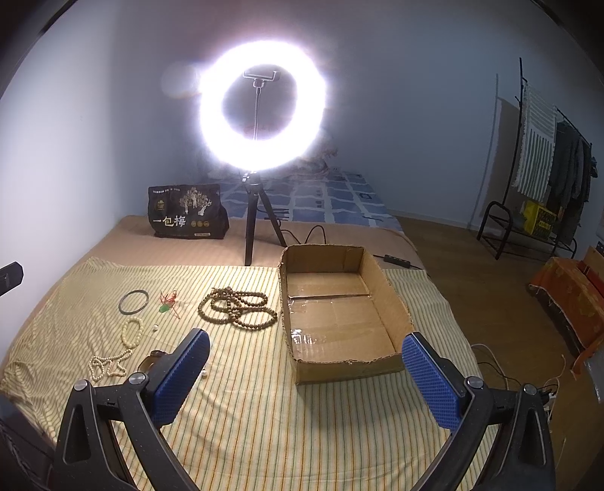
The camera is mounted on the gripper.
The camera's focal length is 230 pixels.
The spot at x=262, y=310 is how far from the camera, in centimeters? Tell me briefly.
The camera sees the spot at x=262, y=310 at a depth of 38.2 centimeters.
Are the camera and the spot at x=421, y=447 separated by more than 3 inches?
Yes
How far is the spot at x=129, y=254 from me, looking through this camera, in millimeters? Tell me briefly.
The z-distance from the camera to the spot at x=129, y=254 is 495 millimeters.
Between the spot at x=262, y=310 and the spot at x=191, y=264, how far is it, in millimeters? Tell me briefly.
Measured point to point, the spot at x=191, y=264 and the spot at x=262, y=310 are 226 millimeters apart.
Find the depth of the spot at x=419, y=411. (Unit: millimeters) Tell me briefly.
Relative to the camera, the spot at x=419, y=411 sits at a depth of 233 millimeters.
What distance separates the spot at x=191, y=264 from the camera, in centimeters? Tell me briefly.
Relative to the camera, the spot at x=191, y=264 sits at a depth of 48.7 centimeters.
